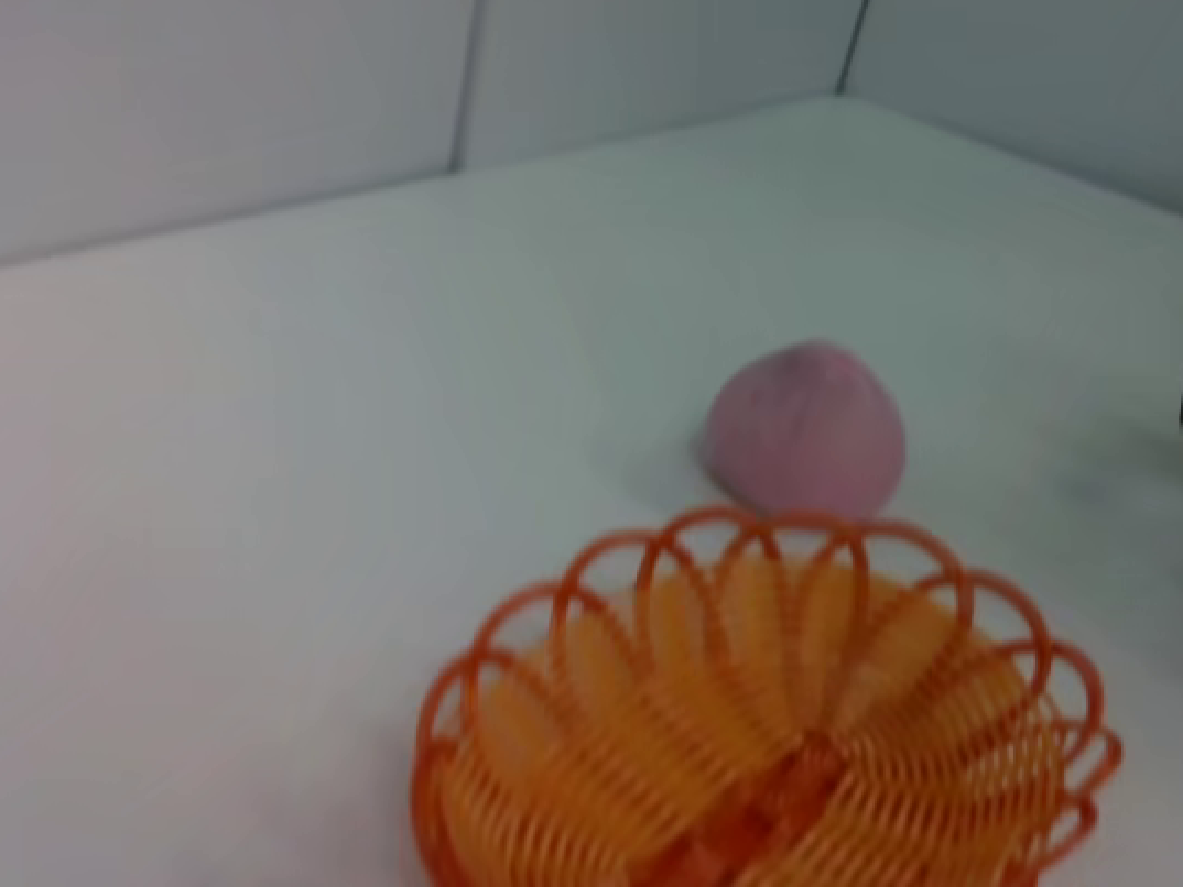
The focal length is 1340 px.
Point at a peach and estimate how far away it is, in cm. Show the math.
Position in the image: (805, 432)
Edge pixels: (706, 419), (903, 434)
Span in pixels = sqrt((903 - 706)^2 + (434 - 419)^2) = 198 px
True span ≈ 6.3 cm
Distance from the camera = focal length * true span / span in pixels = 1340 * 6.3 / 198 = 42.6 cm
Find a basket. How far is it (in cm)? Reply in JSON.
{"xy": [765, 725], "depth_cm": 32.8}
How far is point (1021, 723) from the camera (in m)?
0.320
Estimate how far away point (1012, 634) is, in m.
0.397
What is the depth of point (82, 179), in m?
0.474
